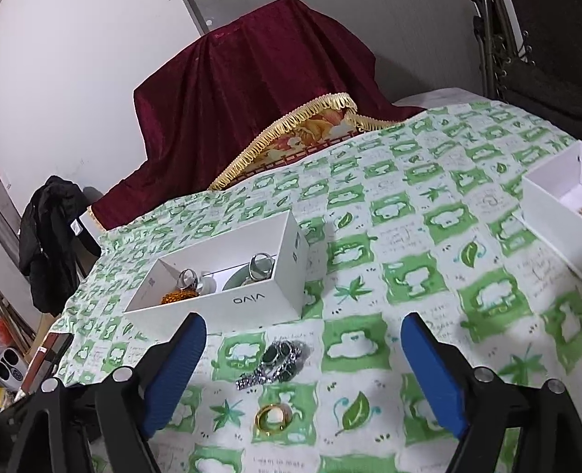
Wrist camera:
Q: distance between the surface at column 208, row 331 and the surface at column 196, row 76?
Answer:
About 0.455 metres
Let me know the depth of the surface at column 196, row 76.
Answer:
About 0.451 metres
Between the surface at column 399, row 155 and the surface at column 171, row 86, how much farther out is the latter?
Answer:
About 0.112 metres
